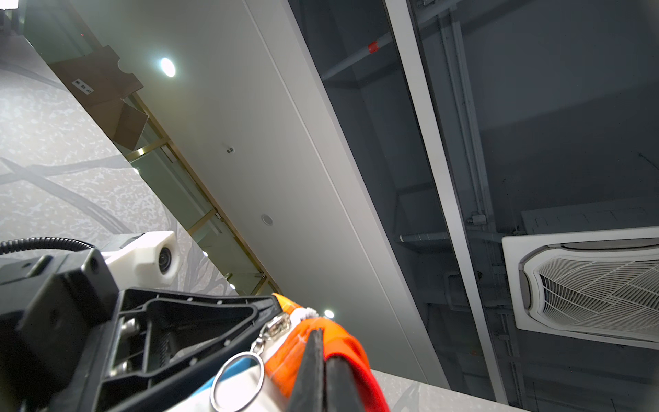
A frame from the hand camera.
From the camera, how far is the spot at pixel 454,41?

140 cm

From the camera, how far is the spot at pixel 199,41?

155 cm

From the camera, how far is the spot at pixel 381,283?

215 cm

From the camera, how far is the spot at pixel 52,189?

47 cm

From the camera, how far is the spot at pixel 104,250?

16 cm

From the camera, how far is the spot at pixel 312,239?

220 cm

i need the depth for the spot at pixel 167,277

18 cm

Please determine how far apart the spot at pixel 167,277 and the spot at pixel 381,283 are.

217 cm

